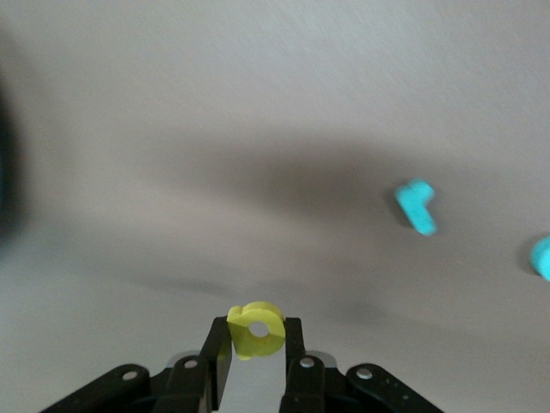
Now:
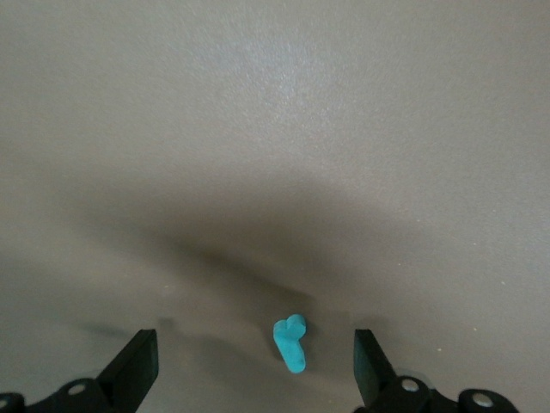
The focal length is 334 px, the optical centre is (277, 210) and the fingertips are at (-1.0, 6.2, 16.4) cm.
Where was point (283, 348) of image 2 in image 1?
[411, 211]
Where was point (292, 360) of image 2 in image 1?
[421, 222]
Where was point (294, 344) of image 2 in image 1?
[420, 207]
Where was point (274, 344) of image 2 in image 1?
[399, 209]
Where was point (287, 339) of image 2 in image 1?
[412, 202]
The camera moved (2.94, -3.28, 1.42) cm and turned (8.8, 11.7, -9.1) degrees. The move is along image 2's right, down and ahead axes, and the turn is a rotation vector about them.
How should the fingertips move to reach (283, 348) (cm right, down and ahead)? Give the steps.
In image 1: (411, 211)
Lens distortion: small
Without the rotation = (411, 211) rotated by (-8.8, -11.7, 9.1) degrees = (333, 276)
Disparity in y = 276 − 348 = -72 px
Pixels from centre = 276 − 210 = 66 px
Depth = (focal length × move down − pixels from centre × move ahead) ÷ disparity = (334 × (-3.28) − 66 × 1.42) ÷ (-72) = (-1095.52 − 93.72) ÷ (-72) = -1189.24 ÷ (-72) = 16.5 cm
Right of the camera = (x − centre x) × depth ÷ focal length = (283 − 277) × 16.5 ÷ 334 = 0.3 cm
Down from the camera = (y − centre y) × depth ÷ focal length = (348 − 210) × 16.5 ÷ 334 = 6.8 cm
Offset = (right, down, depth) − fingertips = (0.3, 6.8, 16.5) − (-1.0, 6.2, 16.4) = (1.3, 0.6, 0.1) cm
Would the fingertips close on that exact spot? yes
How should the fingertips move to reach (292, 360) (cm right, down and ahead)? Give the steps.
In image 1: (421, 222)
Lens distortion: small
Without the rotation = (421, 222) rotated by (-8.8, -11.7, 9.1) degrees = (341, 288)
Disparity in y = 288 − 360 = -72 px
Pixels from centre = 288 − 210 = 78 px
Depth = (focal length × move down − pixels from centre × move ahead) ÷ disparity = (334 × (-3.28) − 78 × 1.42) ÷ (-72) = (-1095.52 − 110.76) ÷ (-72) = -1206.28 ÷ (-72) = 16.8 cm
Right of the camera = (x − centre x) × depth ÷ focal length = (292 − 277) × 16.8 ÷ 334 = 0.8 cm
Down from the camera = (y − centre y) × depth ÷ focal length = (360 − 210) × 16.8 ÷ 334 = 7.5 cm
Offset = (right, down, depth) − fingertips = (0.8, 7.5, 16.8) − (-1.0, 6.2, 16.4) = (1.8, 1.3, 0.4) cm
Would the fingertips close on that exact spot? maybe
